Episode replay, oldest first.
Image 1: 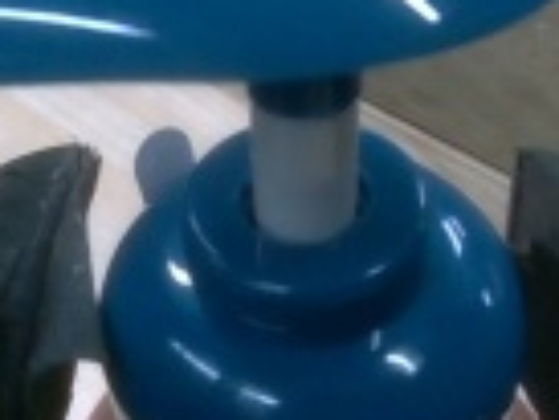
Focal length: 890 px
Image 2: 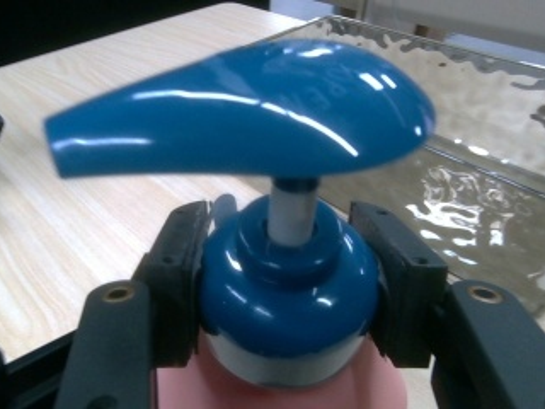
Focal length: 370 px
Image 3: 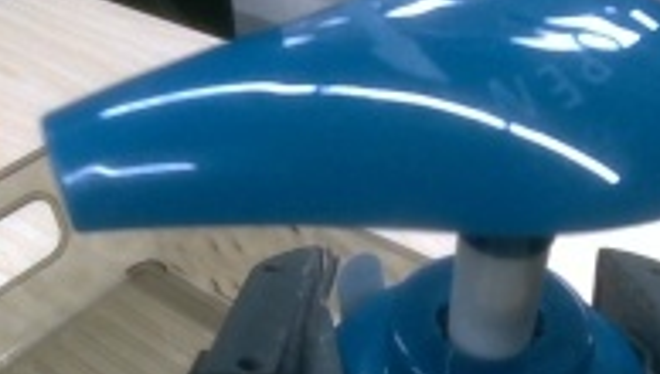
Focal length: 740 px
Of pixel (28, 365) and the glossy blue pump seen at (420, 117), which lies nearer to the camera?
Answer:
the glossy blue pump seen at (420, 117)
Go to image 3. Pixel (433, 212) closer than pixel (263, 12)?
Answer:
yes
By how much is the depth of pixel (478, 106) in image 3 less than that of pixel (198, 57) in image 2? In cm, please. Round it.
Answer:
42 cm
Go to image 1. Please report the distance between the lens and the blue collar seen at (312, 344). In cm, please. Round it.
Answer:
7 cm
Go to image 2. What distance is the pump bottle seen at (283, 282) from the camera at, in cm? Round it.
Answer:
7 cm
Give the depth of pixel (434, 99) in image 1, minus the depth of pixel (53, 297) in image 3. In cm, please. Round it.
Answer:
-4 cm
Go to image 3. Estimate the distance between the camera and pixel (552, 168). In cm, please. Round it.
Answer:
6 cm
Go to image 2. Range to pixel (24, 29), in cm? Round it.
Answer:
72 cm
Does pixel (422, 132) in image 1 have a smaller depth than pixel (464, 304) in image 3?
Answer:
no
